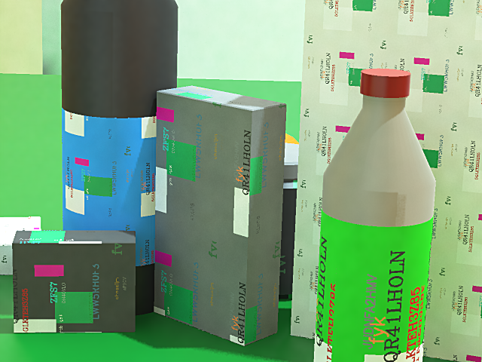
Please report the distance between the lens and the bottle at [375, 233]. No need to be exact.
approximately 67 cm
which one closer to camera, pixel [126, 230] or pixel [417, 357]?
pixel [417, 357]
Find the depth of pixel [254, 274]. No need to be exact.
approximately 81 cm
